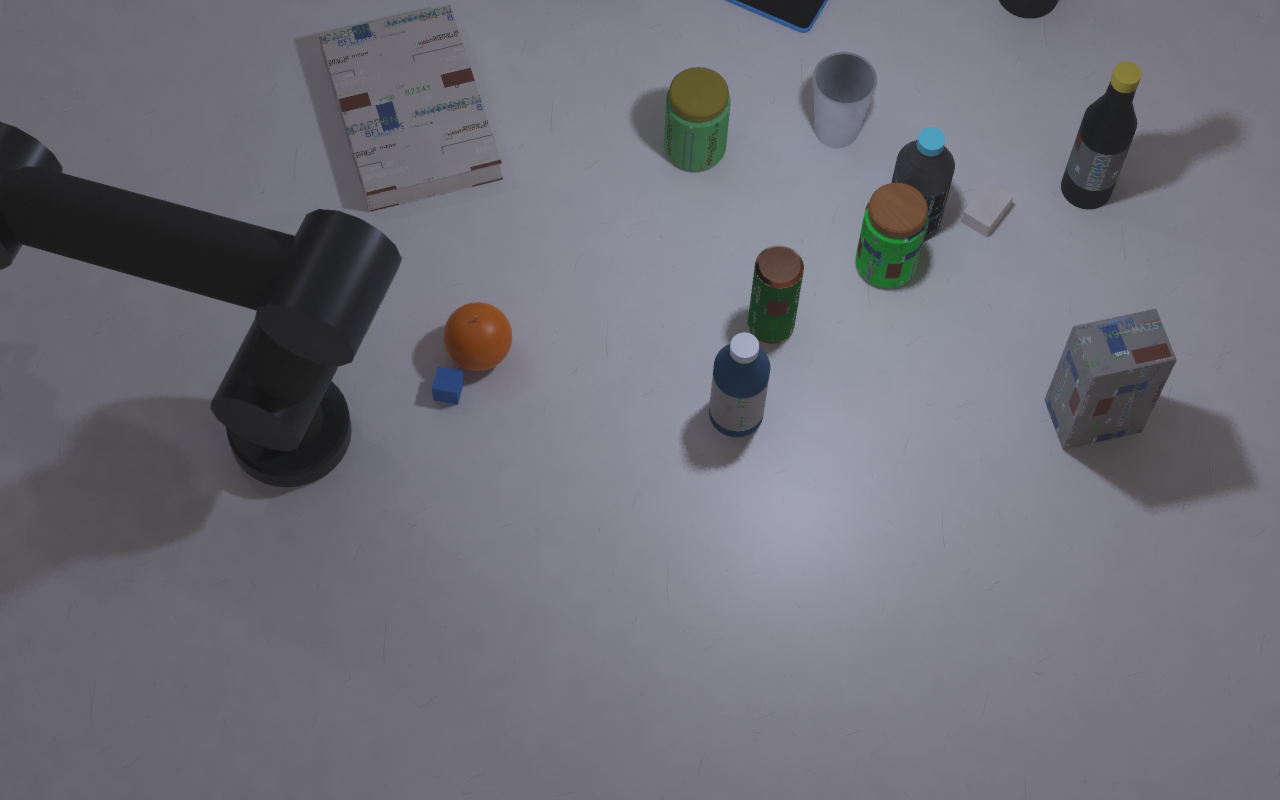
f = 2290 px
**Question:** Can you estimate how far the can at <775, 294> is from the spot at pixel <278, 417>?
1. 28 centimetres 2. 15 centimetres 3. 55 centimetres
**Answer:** 3

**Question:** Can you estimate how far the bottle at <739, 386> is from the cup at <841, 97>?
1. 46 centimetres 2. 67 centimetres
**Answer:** 1

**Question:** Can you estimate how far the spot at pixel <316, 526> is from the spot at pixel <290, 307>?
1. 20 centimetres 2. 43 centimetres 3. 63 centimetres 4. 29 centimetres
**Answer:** 2

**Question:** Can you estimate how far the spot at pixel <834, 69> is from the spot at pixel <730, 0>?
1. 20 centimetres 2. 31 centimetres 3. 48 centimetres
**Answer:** 1

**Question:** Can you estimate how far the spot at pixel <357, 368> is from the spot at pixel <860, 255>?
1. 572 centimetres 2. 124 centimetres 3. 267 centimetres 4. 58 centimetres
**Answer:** 4

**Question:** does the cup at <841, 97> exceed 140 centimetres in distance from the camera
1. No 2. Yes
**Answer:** 2

